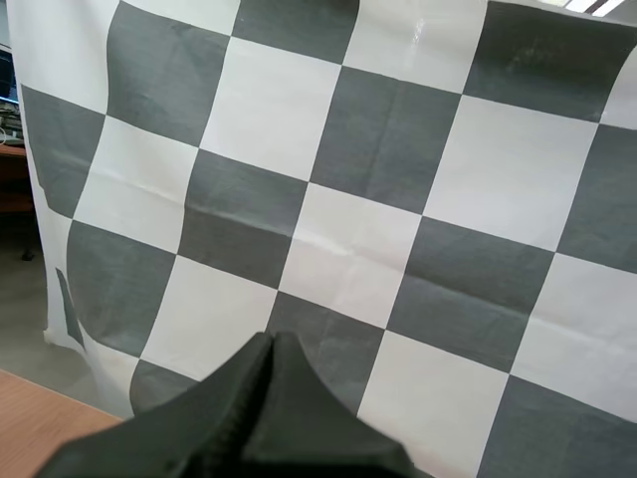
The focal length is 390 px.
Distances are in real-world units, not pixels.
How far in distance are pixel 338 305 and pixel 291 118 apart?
258 mm

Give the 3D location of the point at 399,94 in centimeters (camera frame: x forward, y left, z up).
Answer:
(48.8, -10.0, 18.9)

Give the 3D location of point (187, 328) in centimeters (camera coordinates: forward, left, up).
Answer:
(54.8, 19.0, -12.1)

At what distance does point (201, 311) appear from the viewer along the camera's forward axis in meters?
0.548

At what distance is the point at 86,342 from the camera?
55.7cm

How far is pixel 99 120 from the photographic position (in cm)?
54.0

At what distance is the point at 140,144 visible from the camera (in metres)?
0.535

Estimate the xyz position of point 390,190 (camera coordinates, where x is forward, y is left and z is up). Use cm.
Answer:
(49.7, -9.0, 6.7)

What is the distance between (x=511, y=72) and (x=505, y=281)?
253 mm

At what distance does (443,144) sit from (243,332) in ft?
1.201

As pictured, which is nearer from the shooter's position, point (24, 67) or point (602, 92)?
point (602, 92)

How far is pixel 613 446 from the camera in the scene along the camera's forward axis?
0.434 metres

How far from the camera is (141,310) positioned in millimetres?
553

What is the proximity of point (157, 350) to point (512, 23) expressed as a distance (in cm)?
62.7

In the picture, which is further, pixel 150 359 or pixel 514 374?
pixel 150 359

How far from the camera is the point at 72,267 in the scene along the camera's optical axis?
21.92 inches

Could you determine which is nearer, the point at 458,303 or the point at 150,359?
the point at 458,303

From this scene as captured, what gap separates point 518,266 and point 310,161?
29.1 centimetres

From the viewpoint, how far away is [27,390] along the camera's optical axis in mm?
526

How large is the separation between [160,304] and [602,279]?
56.9 centimetres

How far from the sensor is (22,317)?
188.4 cm
